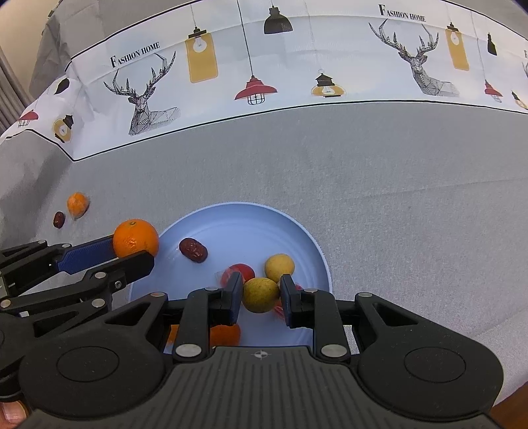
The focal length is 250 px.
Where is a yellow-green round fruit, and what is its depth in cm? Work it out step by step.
Position in the image: (261, 292)
Edges: (260, 312), (261, 277)
Apparent size = sqrt((261 - 260)**2 + (312 - 277)**2) = 35 px
Physical size ~ 1.9 cm
Depth = focal length * physical size / apparent size = 250 * 1.9 / 35 = 13.6 cm
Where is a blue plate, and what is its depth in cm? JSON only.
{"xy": [237, 233], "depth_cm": 26.4}
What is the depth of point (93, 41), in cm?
35.9
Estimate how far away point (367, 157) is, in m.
0.302
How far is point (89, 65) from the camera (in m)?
0.393
